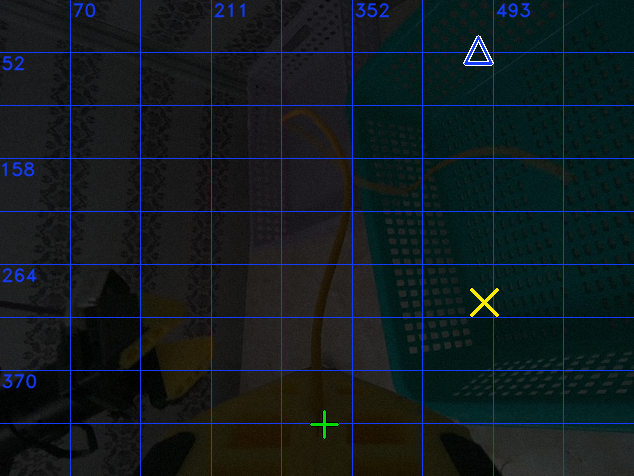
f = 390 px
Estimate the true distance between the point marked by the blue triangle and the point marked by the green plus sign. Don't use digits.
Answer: four hundred fourteen millimetres
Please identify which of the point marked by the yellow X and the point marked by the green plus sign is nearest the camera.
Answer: the point marked by the green plus sign
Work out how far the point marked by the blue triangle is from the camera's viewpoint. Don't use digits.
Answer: three hundred seventy-nine millimetres
